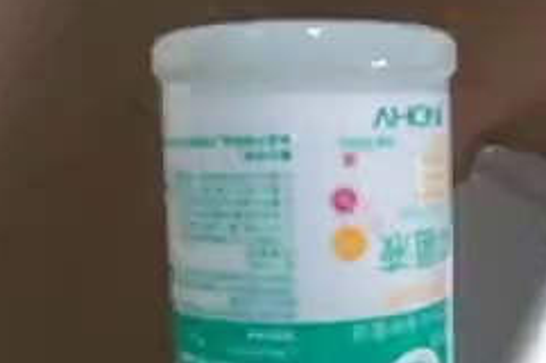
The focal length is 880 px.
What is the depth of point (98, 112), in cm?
37.9
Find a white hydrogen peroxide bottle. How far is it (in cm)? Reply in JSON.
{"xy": [309, 139], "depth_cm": 11.9}
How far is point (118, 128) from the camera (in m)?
0.383
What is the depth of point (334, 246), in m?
0.121
